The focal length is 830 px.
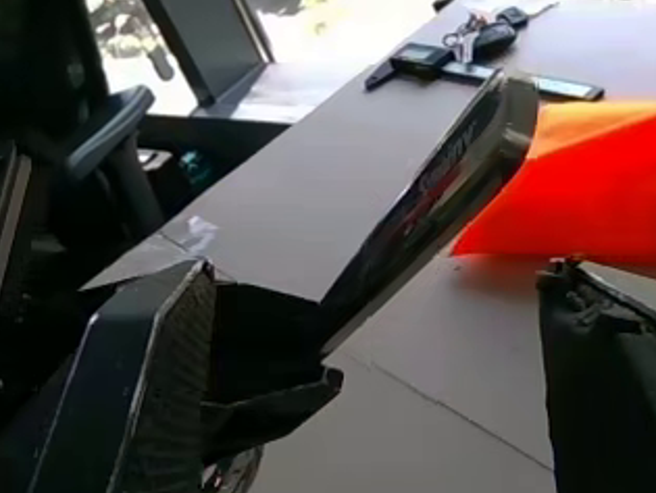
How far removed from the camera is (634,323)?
0.081 meters

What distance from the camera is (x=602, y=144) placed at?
447mm

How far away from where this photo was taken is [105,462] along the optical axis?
0.212 feet

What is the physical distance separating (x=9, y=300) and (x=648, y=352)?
0.482 ft

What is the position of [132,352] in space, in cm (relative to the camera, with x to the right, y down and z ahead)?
(-1.7, 1.0, 7.3)

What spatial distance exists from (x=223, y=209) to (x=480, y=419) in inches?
15.26

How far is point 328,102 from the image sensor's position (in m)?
0.809

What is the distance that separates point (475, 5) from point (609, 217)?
44.7 centimetres

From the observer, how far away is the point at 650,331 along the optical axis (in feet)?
0.260

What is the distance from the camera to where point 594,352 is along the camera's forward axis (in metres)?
0.084

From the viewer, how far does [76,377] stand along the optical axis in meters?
0.074

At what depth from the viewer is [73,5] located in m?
1.044

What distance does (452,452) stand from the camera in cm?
40.0

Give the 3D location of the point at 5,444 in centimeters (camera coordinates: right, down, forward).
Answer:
(-2.8, 1.7, 7.0)

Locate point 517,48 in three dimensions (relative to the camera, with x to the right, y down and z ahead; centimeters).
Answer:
(16.8, -17.4, 75.0)
